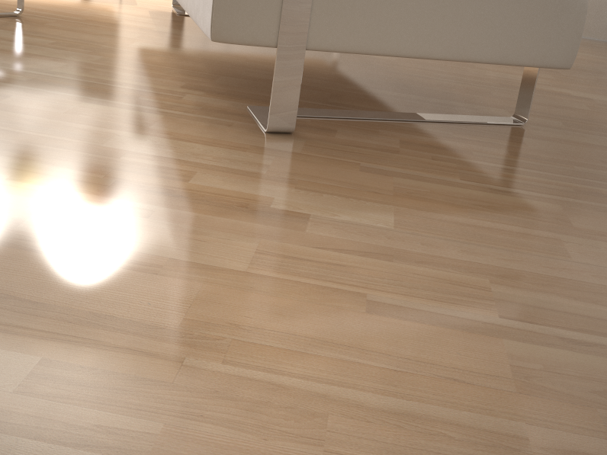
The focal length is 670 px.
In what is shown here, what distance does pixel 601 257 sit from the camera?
3.46ft

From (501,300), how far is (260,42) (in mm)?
708

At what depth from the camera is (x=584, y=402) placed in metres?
0.73

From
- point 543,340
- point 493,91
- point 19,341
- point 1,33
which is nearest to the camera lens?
point 19,341

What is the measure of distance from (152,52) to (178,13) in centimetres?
85

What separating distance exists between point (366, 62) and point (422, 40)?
2.95ft

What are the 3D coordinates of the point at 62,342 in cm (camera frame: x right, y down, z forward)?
(-24, 11, 71)

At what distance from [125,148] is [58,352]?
0.59m

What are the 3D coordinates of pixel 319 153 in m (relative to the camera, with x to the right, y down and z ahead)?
(0.03, -0.15, 1.33)

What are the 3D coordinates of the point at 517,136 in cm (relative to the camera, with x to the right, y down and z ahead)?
(54, -23, 165)

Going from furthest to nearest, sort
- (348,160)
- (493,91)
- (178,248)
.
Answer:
(493,91)
(348,160)
(178,248)

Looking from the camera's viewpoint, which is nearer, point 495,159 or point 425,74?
point 495,159

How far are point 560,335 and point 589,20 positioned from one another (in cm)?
371

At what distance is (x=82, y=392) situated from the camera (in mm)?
648

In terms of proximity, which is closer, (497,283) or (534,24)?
(497,283)

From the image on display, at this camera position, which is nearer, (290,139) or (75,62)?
(290,139)

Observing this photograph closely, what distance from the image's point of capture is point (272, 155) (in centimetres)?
128

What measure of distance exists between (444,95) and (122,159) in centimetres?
112

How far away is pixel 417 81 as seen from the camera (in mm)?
2102

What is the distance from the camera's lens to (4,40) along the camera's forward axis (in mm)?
1878

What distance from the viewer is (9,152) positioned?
1.13 meters

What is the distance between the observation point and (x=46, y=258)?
0.84 meters

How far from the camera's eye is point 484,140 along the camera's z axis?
5.16ft
